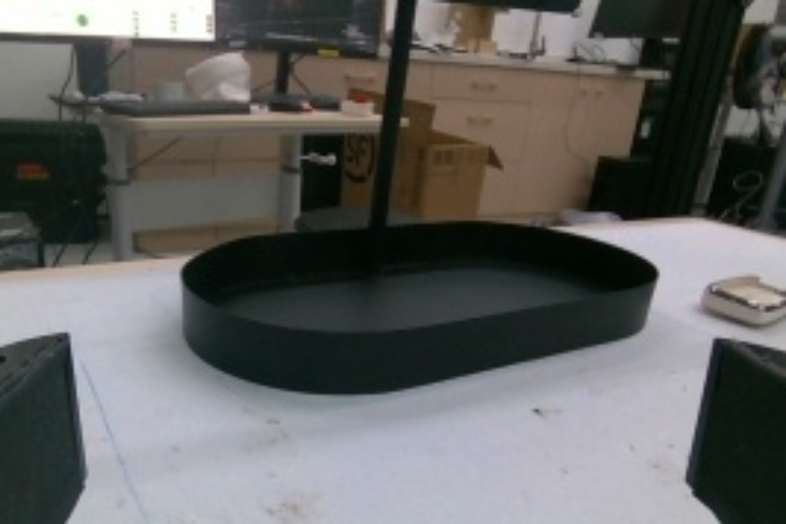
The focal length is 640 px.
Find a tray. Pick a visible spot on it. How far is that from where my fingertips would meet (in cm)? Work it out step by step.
Where the fingertips would meet: at (375, 369), depth ≈ 11.4 cm
Tray: at (484, 295), depth ≈ 41.2 cm
Ahead = object depth - fingertip depth = 41.2 - 11.4 = 29.8 cm
Right of the fingertips ≈ 9.5 cm
Down from the fingertips ≈ -2.7 cm
Total distance = sqrt(ahead^2 + right^2 + down^2) = sqrt(29.8^2 + 9.5^2 + (-2.7)^2) = 31.4 cm
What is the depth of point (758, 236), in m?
0.628
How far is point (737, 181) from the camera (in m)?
3.375
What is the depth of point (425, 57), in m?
2.723
